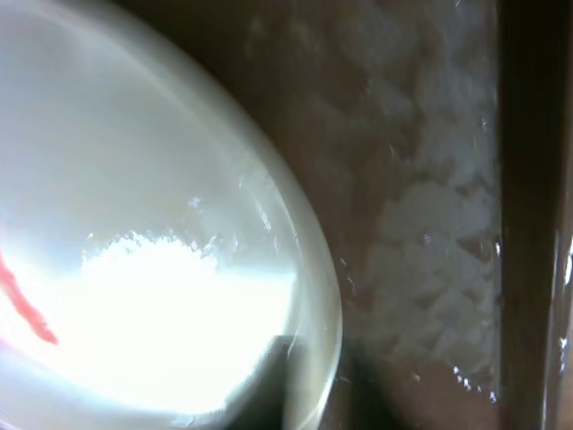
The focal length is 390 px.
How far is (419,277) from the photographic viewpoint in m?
0.127

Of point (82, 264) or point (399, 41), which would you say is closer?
point (399, 41)

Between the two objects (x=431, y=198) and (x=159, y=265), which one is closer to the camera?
(x=431, y=198)

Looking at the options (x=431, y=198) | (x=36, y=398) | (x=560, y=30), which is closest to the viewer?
(x=560, y=30)

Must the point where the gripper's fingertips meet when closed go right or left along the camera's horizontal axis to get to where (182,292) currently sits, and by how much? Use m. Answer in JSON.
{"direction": "left", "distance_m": 0.042}

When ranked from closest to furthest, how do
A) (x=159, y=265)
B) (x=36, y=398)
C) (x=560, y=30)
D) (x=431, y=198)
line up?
(x=560, y=30) < (x=431, y=198) < (x=159, y=265) < (x=36, y=398)

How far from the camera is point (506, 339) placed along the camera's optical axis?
129 millimetres

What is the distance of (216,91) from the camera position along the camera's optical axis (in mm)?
113

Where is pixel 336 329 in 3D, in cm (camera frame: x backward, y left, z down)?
(-14.0, -1.8, 4.1)

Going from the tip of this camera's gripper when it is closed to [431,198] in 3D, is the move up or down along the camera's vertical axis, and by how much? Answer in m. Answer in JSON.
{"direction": "up", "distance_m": 0.039}

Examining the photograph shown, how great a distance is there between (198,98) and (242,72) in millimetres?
15

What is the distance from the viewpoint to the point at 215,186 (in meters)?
0.119

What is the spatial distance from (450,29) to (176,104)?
0.251ft

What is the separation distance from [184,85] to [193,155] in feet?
0.066

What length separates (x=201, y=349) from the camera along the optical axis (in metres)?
0.142

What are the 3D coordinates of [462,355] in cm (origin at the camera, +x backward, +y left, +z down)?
(-13.7, -6.5, 5.1)

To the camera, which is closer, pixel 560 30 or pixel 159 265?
pixel 560 30

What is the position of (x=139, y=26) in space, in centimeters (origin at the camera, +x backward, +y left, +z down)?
(-11.0, 4.1, -5.2)

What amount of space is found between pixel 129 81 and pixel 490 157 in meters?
0.105

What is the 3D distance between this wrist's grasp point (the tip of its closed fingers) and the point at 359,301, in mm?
46

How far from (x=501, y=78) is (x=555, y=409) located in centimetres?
12.5

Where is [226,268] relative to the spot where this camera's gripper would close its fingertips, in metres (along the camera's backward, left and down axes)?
(-0.032, 0.026, -0.017)

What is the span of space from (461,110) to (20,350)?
189 millimetres

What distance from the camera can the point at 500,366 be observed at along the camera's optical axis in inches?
5.30

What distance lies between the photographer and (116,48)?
11.1 centimetres

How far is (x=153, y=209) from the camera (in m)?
0.128

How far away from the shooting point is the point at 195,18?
0.107 meters
